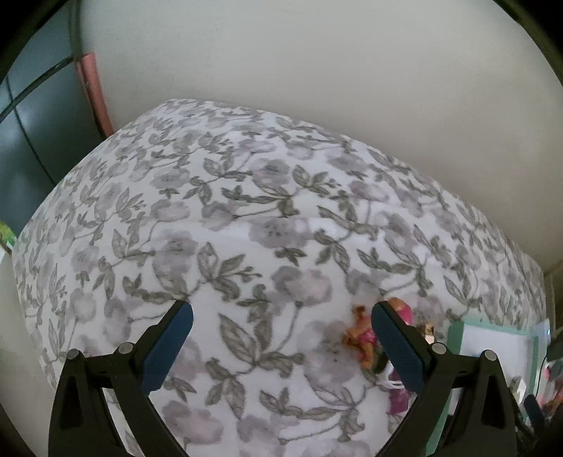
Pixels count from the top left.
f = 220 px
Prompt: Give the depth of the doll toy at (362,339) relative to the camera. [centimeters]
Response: About 19 centimeters

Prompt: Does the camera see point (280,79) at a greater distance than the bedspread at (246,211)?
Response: Yes

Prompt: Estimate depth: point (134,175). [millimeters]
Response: About 326 millimeters

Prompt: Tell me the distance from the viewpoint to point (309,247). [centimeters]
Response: About 26 centimeters

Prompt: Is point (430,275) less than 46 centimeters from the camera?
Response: Yes

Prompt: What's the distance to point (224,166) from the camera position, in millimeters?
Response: About 338 millimeters

